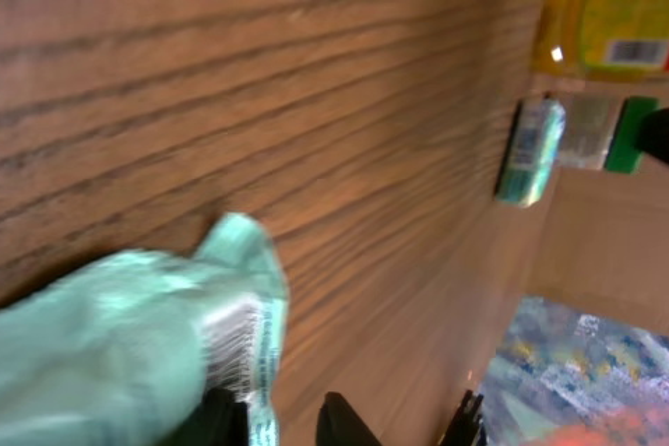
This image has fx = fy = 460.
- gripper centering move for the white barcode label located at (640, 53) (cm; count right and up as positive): 24.4, 5.9
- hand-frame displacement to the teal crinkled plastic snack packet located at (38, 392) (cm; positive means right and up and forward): -3.0, 2.9, -2.5
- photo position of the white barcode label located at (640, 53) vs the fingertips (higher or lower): higher
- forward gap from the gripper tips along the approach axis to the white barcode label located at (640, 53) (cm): 25.6
